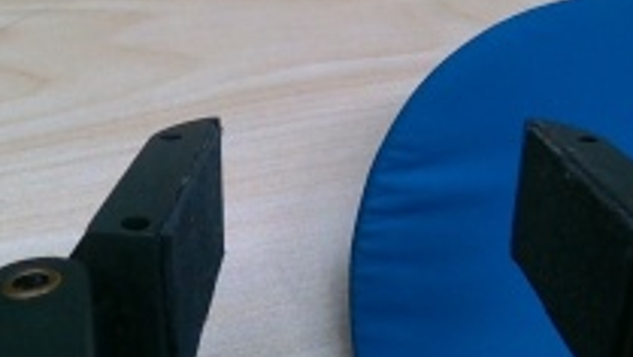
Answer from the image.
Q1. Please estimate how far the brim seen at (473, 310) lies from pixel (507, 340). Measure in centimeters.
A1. 1.0 centimeters

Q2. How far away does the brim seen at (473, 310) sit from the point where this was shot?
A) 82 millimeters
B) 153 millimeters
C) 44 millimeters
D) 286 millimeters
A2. B

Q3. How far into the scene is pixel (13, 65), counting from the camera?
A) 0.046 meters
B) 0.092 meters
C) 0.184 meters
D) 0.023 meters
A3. C

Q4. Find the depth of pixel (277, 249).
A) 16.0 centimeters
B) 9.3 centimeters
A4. A

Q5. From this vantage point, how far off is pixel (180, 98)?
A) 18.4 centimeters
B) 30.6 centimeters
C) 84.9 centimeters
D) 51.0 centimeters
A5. A

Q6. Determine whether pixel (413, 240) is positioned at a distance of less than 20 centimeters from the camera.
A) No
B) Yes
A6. B

